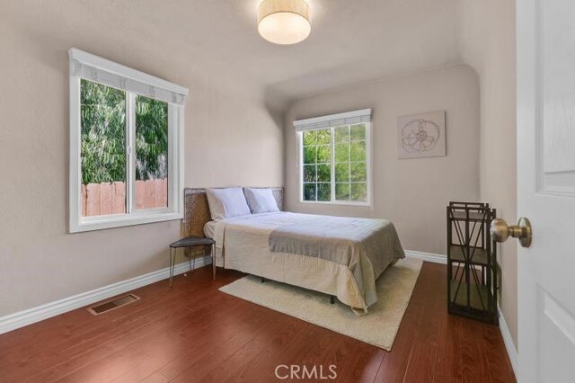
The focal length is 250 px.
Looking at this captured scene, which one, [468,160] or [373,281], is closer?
[373,281]

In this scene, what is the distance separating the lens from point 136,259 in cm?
256

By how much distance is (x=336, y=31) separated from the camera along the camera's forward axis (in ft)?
8.12

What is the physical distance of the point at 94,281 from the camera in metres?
2.26

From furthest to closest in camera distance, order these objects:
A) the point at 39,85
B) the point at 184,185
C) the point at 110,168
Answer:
the point at 184,185 → the point at 110,168 → the point at 39,85

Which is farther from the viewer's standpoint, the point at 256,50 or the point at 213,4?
the point at 256,50

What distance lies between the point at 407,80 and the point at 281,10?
2328mm

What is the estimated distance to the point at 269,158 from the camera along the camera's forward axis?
14.3 feet

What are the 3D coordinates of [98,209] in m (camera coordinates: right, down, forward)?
(-1.82, 0.18, 2.42)

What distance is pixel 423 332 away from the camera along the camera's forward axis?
5.79 ft

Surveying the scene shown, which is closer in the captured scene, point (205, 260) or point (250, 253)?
point (250, 253)

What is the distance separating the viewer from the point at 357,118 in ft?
12.6

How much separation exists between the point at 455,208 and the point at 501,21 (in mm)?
1473

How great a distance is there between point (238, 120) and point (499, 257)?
338cm

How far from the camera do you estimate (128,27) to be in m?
2.31

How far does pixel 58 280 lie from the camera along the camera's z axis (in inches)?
81.0

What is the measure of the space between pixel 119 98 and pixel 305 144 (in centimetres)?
284

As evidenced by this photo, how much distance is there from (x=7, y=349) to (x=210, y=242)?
1564mm

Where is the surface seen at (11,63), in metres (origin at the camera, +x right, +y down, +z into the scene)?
(-2.00, -0.93, 1.82)

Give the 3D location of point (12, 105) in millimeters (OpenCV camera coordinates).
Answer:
(-2001, -623, 1827)

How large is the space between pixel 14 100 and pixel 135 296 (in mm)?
1825

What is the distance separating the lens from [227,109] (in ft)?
11.7

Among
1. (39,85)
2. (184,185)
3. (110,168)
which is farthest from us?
(184,185)
